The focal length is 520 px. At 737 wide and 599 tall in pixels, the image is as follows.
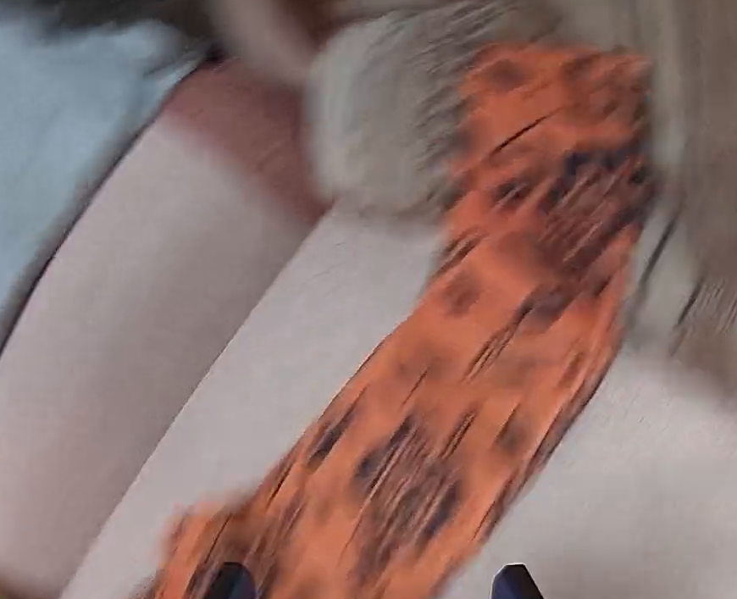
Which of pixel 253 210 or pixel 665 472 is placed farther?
pixel 253 210

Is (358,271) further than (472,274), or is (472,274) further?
(358,271)

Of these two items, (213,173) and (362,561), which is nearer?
(362,561)

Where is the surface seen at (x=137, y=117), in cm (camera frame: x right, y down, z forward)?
(-28.4, -24.7, 59.0)

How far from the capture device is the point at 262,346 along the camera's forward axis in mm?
459

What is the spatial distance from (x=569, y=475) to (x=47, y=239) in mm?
654

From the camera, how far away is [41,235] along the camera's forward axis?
583mm

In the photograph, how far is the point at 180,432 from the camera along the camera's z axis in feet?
1.63

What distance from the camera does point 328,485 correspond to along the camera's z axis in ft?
0.88

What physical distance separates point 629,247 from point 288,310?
31.0cm

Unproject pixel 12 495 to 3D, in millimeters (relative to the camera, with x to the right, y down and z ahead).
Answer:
(-488, 232, 548)

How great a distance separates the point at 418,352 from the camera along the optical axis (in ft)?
0.93

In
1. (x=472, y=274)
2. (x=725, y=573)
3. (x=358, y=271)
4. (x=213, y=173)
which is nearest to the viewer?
(x=725, y=573)

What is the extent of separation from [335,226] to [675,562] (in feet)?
1.35

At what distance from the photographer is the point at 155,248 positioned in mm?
542

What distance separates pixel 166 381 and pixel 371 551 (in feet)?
1.36

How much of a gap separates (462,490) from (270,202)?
1.354 ft

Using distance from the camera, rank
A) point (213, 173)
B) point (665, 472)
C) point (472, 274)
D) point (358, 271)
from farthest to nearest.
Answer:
point (213, 173)
point (358, 271)
point (472, 274)
point (665, 472)

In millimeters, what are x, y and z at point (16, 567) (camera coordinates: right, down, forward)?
(-529, 357, 562)

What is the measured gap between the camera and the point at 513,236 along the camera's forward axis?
26.8 cm

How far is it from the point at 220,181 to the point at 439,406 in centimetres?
39.4

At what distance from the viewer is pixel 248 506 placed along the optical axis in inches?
11.93

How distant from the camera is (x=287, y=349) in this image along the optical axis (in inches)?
16.52
